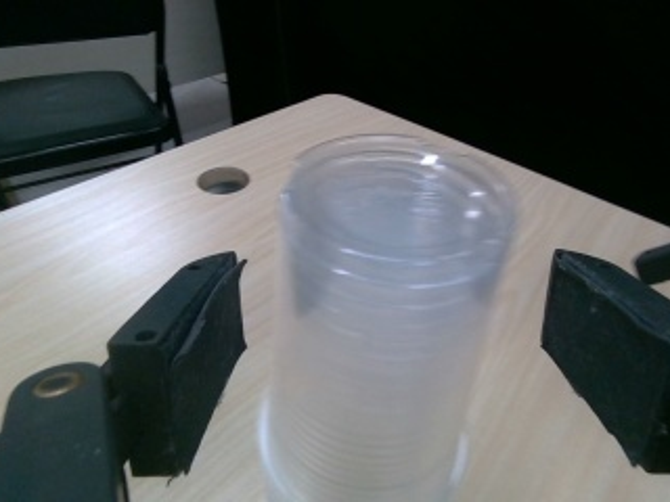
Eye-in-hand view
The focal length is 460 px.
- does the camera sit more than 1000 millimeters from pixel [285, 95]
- Yes.
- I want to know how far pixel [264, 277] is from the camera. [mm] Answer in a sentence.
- The range from the camera to pixel [264, 277] is 342 millimeters.
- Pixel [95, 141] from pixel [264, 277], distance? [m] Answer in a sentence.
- The distance from pixel [95, 141] to pixel [264, 277] is 0.849 meters.
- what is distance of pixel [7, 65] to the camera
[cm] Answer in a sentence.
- The distance from the camera to pixel [7, 65] is 120.0 centimeters.
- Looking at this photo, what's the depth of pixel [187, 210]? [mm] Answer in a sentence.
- Relative to the camera, pixel [187, 210] sits at a depth of 400 millimeters.
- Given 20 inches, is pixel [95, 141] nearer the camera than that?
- No.
